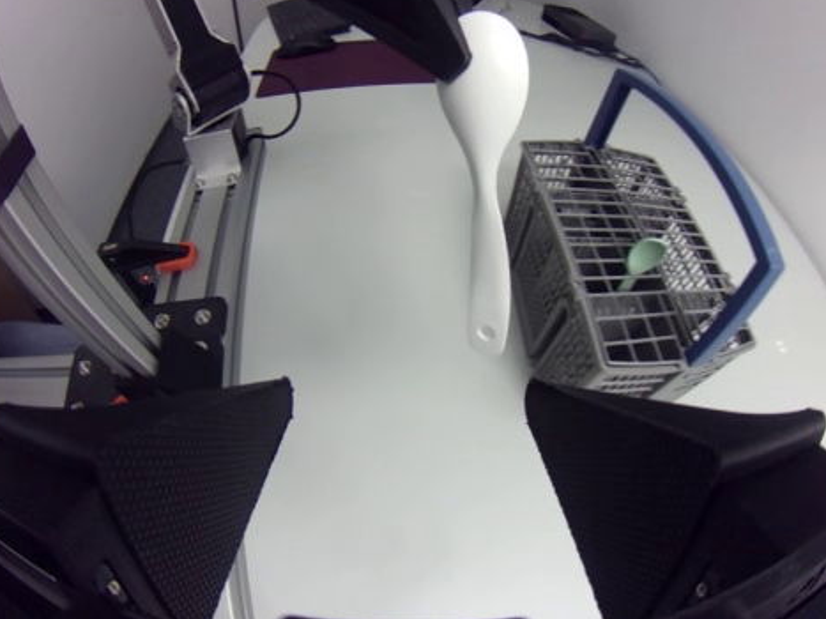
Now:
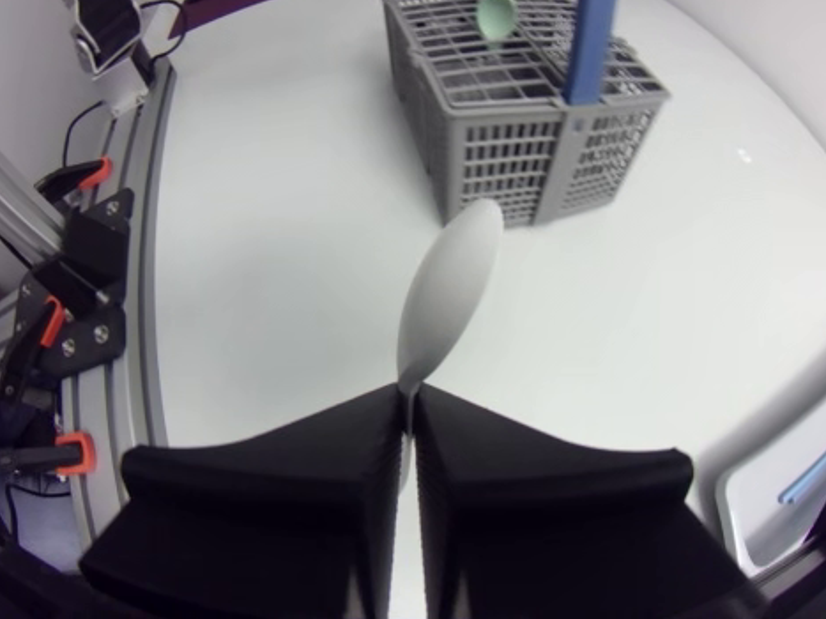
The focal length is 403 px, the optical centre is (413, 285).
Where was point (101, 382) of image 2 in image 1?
hidden
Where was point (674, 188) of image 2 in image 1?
[723, 386]
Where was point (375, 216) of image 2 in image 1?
[479, 394]
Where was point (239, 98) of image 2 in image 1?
[339, 209]
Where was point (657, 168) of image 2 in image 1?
hidden
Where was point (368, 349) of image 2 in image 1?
[462, 521]
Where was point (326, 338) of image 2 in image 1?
[424, 506]
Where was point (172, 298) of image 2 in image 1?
hidden
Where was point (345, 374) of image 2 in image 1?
[439, 539]
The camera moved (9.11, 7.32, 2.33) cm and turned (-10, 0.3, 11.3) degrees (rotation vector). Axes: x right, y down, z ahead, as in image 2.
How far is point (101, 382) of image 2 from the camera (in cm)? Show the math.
In image 1: hidden, so can't triangulate
Depth by eye ~ 21.1 cm
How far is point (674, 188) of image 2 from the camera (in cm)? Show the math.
In image 1: (723, 386)
Lens distortion: too large to triangulate
Depth by eye ~ 30.5 cm
